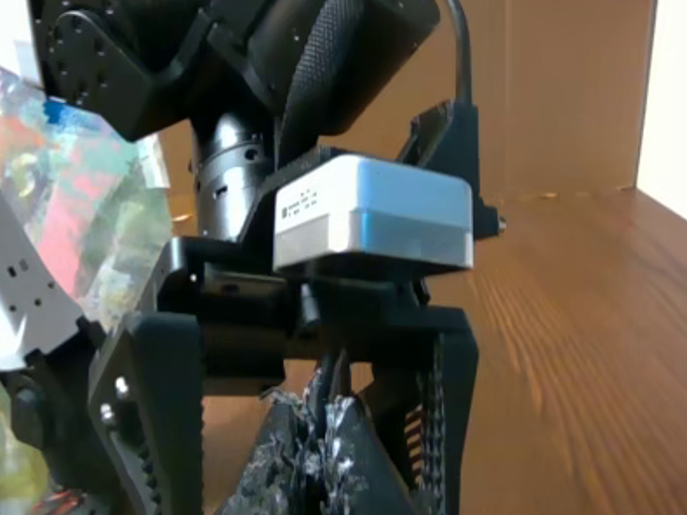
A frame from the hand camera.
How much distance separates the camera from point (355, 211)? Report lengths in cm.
13.4 centimeters

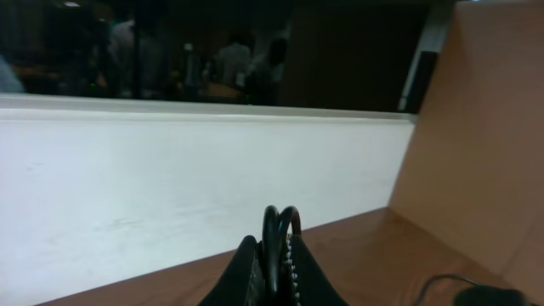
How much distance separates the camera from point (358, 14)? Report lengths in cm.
79.2 centimeters

